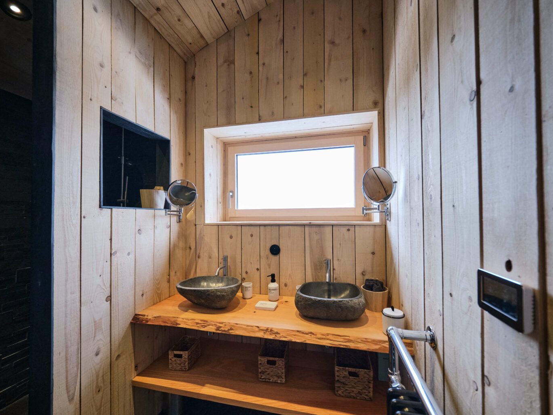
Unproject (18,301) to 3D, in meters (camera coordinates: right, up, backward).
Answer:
(-1.79, -0.66, -1.57)

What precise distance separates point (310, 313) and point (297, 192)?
3.12ft

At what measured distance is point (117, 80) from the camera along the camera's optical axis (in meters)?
1.18

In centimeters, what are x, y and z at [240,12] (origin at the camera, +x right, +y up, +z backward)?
(-25, 136, -151)

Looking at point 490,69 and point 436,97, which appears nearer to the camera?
point 490,69

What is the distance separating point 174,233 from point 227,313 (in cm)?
70

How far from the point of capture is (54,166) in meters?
0.90

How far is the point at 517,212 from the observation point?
0.34 meters

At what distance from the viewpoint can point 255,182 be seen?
1.86 meters

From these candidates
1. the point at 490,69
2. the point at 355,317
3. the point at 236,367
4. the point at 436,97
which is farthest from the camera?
the point at 236,367

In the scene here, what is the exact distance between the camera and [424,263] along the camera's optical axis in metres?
0.73

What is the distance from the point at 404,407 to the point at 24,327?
2.40 metres

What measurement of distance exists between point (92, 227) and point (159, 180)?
0.57 m

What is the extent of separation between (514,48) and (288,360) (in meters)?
1.53

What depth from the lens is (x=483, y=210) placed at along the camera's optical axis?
1.40 feet

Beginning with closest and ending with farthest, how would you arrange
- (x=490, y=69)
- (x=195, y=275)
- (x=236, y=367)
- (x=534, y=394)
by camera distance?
(x=534, y=394)
(x=490, y=69)
(x=236, y=367)
(x=195, y=275)

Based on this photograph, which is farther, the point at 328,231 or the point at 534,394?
the point at 328,231

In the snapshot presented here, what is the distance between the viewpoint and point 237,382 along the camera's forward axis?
3.77 ft

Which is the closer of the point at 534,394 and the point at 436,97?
the point at 534,394

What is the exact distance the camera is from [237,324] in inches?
42.7

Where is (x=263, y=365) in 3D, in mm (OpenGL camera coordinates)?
(-64, -852, -1155)

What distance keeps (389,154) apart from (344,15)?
38.3 inches

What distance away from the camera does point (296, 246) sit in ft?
4.81
